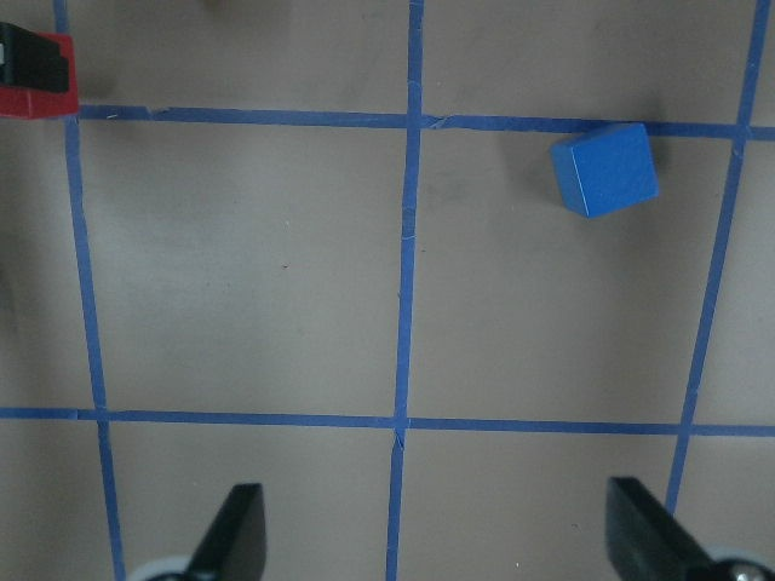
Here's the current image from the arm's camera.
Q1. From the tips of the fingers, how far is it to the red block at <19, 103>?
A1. around 35.6 centimeters

